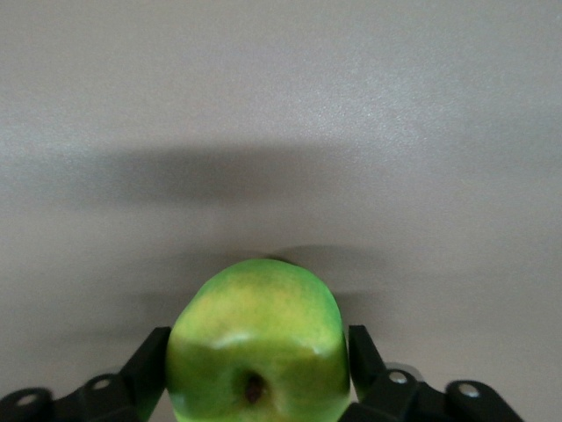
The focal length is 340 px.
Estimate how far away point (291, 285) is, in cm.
13.5
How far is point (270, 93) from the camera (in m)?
0.166
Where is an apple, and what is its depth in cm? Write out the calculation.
Pixel: (256, 353)
Endpoints: (169, 340), (344, 340)
Span in the image = 344 - 169 = 175 px
True span ≈ 6.8 cm
Depth = focal length * true span / span in the image = 340 * 6.8 / 175 = 13.2 cm
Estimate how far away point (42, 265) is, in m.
0.186
